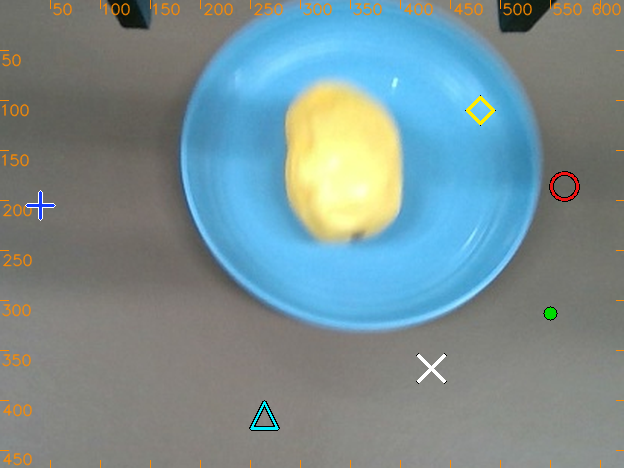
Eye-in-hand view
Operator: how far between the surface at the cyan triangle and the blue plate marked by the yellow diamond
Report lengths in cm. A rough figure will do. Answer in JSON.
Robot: {"answer_cm": 21}
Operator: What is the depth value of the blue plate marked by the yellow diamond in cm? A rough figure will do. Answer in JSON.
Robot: {"answer_cm": 35}
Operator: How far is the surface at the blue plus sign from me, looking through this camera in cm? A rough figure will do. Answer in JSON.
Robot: {"answer_cm": 33}
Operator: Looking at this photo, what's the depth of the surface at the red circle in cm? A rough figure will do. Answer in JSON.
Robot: {"answer_cm": 36}
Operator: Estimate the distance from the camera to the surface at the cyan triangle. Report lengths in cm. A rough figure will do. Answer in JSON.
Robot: {"answer_cm": 31}
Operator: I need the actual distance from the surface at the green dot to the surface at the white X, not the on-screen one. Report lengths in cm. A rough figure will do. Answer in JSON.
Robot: {"answer_cm": 8}
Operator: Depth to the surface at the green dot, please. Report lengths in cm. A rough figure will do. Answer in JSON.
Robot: {"answer_cm": 34}
